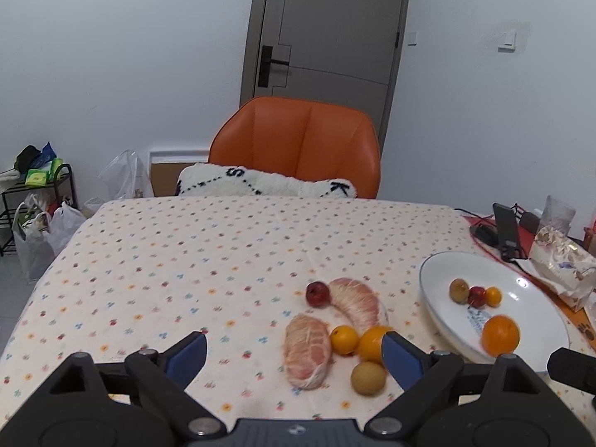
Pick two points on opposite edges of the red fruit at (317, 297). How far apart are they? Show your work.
Physical size ≈ 2.5 cm
Opposite edges: (317, 281), (317, 307)
Apparent size = 307 - 281 = 26 px
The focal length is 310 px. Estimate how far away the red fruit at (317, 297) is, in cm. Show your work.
Depth = focal length * physical size / apparent size = 310 * 2.5 / 26 = 29.8 cm
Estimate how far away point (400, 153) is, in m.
1.617
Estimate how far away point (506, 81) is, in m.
0.814
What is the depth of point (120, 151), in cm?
145.1
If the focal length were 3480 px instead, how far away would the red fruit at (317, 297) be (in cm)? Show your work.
Depth = focal length * physical size / apparent size = 3480 * 2.5 / 26 = 334.6 cm
